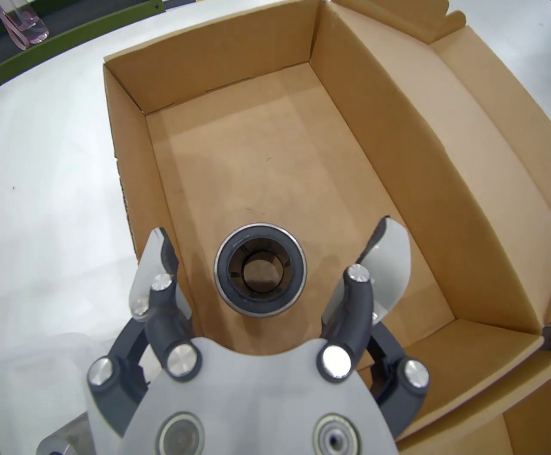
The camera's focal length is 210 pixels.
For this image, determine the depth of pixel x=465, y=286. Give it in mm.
about 145 mm

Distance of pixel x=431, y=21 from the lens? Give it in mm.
about 229 mm

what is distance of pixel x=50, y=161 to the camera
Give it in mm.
about 221 mm

